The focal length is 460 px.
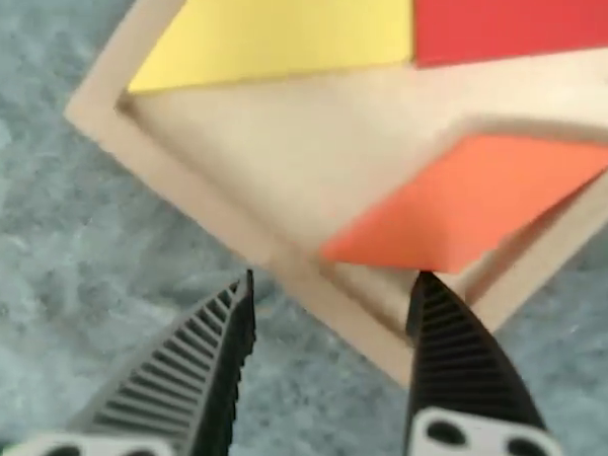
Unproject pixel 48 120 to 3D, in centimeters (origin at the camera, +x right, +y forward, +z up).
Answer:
(-6.5, 11.5, 2.7)

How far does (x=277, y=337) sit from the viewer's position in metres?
0.13

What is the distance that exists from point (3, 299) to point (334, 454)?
0.10m

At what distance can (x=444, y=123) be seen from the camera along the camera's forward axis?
0.11m

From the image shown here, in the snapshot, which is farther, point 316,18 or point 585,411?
point 585,411

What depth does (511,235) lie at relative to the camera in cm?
11.9

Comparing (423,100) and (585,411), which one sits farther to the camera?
(585,411)

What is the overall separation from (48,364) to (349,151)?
10.5 centimetres

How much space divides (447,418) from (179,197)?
77mm

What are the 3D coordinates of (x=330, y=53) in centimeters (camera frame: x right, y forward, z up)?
(0.6, 10.4, 3.9)

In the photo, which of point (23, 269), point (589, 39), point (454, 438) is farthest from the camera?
point (23, 269)

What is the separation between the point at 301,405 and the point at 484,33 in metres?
0.10

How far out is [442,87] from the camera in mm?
108

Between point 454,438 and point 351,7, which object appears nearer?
point 454,438

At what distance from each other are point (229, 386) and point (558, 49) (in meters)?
0.10

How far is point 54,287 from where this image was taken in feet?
0.41

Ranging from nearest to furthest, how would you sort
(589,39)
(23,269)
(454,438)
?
(454,438)
(589,39)
(23,269)

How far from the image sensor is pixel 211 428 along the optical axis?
0.08 m

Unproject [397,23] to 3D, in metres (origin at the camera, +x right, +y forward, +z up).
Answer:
(0.021, 0.102, 0.045)

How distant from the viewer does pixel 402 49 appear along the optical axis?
103 millimetres

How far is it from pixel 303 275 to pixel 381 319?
25mm

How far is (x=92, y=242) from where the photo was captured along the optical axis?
122mm

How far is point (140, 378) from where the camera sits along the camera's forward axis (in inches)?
3.44
